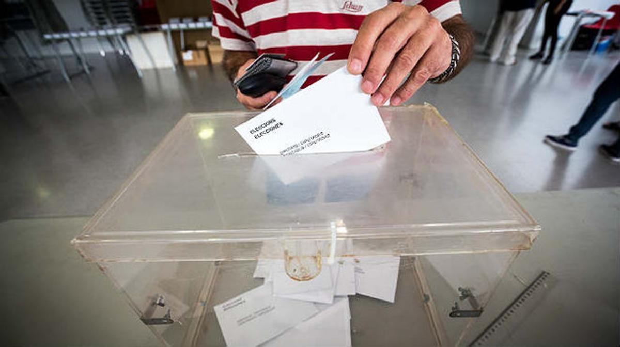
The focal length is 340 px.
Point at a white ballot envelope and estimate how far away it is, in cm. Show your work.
Location: (318, 120)
Edge pixels: (239, 133), (377, 110)
Span in the image = √((377 − 239)² + (133 − 110)²) = 140 px
True span ≈ 18.2 cm
Depth = focal length × true span ÷ span in the image = 340 × 18.2 ÷ 140 = 44.2 cm
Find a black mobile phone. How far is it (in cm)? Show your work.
Location: (265, 75)
Edge pixels: (238, 89), (292, 61)
Span in the image = √((292 − 238)² + (89 − 61)²) = 61 px
True span ≈ 8.6 cm
Depth = focal length × true span ÷ span in the image = 340 × 8.6 ÷ 61 = 47.9 cm
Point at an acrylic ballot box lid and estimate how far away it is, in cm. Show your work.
Location: (307, 198)
Edge pixels: (84, 227), (508, 194)
Span in the image = √((508 − 84)² + (227 − 194)²) = 425 px
True span ≈ 52.9 cm
Depth = focal length × true span ÷ span in the image = 340 × 52.9 ÷ 425 = 42.3 cm
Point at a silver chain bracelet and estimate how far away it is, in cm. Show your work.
Location: (452, 62)
Edge pixels: (440, 82), (458, 43)
Span in the image = √((458 − 440)² + (82 − 43)²) = 43 px
True span ≈ 6.4 cm
Depth = focal length × true span ÷ span in the image = 340 × 6.4 ÷ 43 = 50.6 cm
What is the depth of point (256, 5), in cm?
68.1
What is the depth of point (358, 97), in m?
0.42
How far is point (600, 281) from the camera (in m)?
0.52
